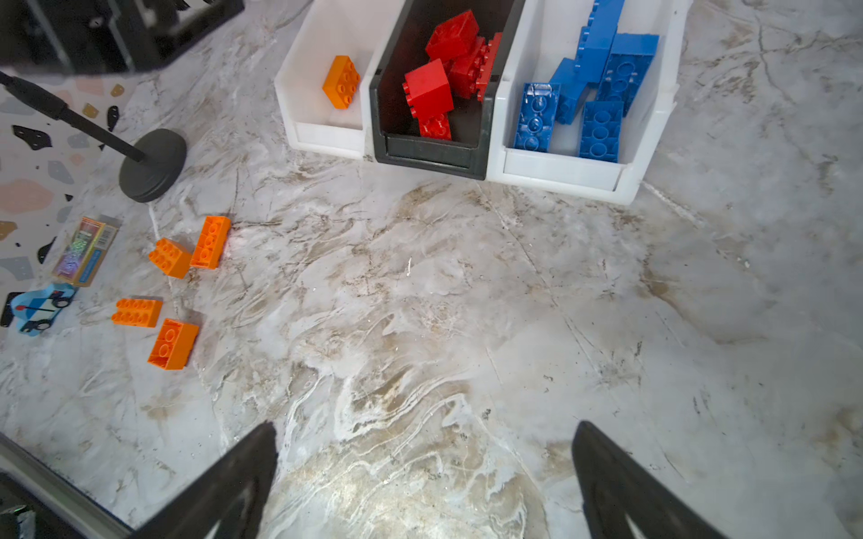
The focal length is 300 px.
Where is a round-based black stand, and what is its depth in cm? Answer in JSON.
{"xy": [148, 178], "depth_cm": 44.3}
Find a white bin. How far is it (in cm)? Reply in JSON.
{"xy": [553, 21], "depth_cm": 29.9}
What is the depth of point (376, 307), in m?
0.31
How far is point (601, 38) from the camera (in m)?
0.25
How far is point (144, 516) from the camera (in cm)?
31.3
